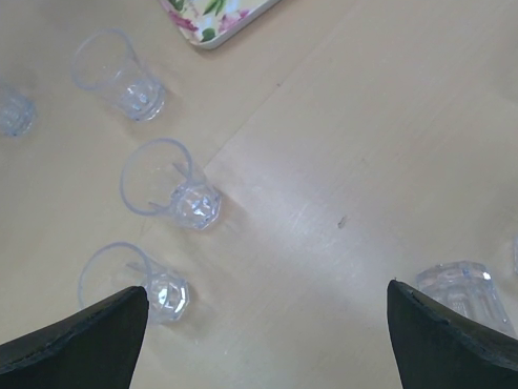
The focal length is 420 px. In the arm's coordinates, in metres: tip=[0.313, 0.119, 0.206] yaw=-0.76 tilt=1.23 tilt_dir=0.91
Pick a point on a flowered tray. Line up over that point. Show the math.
Flowered tray: pixel (209, 13)
Going straight down, the gripper lands at: (341, 343)
Offset right in the image ≈ -0.116 m
Offset up in the image ≈ 0.345 m
Image right, in the arm's axes = (cos(yaw), sin(yaw)) = (cos(-0.76), sin(-0.76)) = (0.725, -0.689)
Image up, in the arm's axes = (-sin(yaw), cos(yaw)) = (0.689, 0.725)
Move = offset right × image right + offset up × image up = -0.116 × (0.725, -0.689) + 0.345 × (0.689, 0.725) = (0.154, 0.330) m
New position = tip + move = (0.313, 0.119) + (0.154, 0.330) = (0.467, 0.449) m
Distance to move = √(0.154² + 0.330²) = 0.364 m
Already lined up (within 0.02 m)? 0.364 ≥ 0.02, so no
